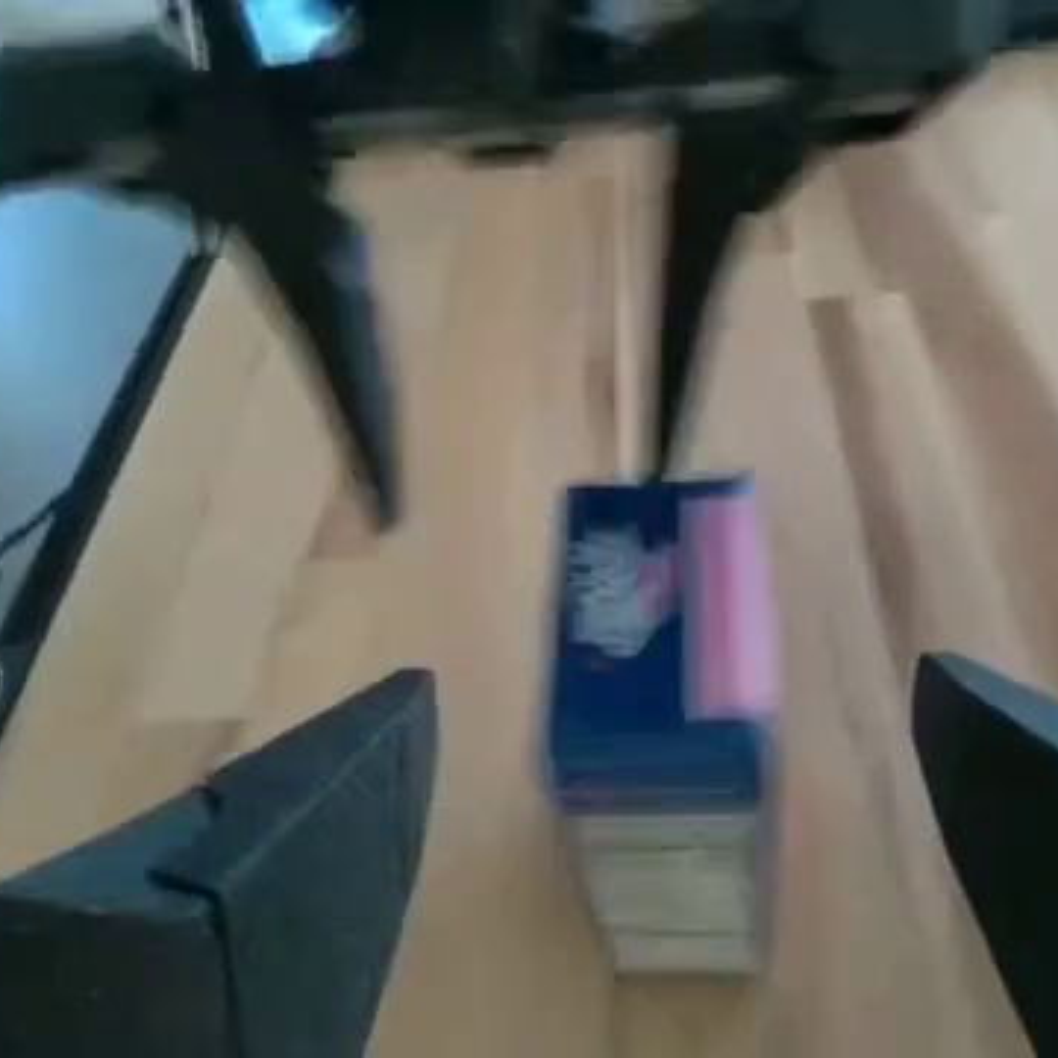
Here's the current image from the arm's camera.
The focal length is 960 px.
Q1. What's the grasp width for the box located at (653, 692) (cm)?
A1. Around 4.0 cm across.

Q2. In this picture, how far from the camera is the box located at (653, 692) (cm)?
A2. 17.6 cm or so.

